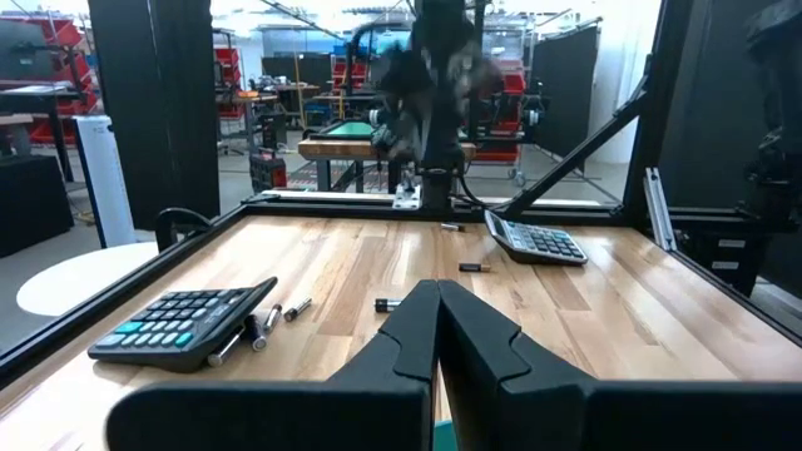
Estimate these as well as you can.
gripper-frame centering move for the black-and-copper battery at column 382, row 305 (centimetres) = 3.5 to the left, 18.3 down
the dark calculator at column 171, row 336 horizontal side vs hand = left
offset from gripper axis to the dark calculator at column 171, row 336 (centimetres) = 22.2 to the left, 16.0 down
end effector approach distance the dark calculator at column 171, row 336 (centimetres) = 21.2
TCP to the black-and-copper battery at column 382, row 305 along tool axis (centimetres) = 30.9
